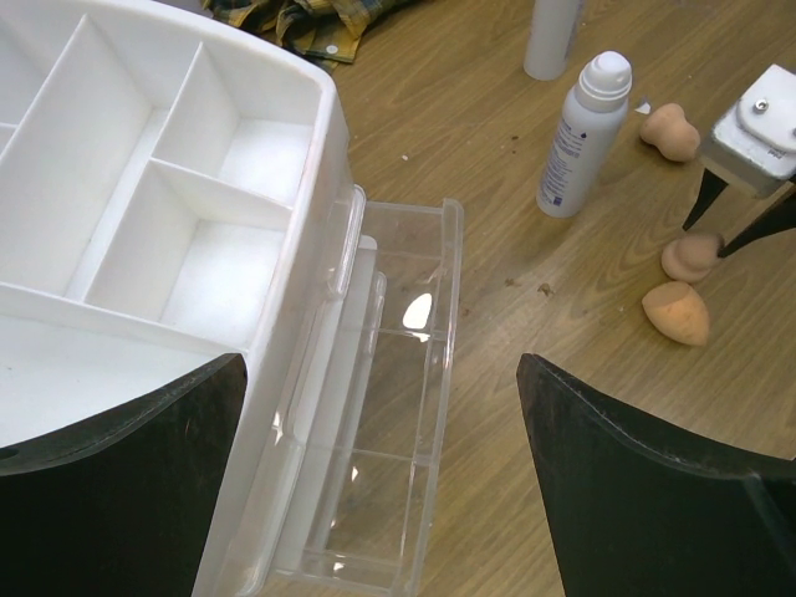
Question: How far must you still advance to be level with the peach egg-shaped sponge at (675, 310)? Reply in plain English.
Answer: Looking down the gripper's axis, the fingertips are behind the peach egg-shaped sponge at (675, 310) by 15.1 centimetres.

Question: What's the spacing between the jaw tips and the white bottle at (595, 105)? Reply in plain English.
Answer: Distance from the claw tips to the white bottle at (595, 105) is estimated at 26.7 centimetres.

Question: lateral delta fingertips to the peach egg-shaped sponge at (675, 310)
Reply in plain English.
Answer: Laterally, the peach egg-shaped sponge at (675, 310) lies away from the gripper tips by 21.5 centimetres to the right.

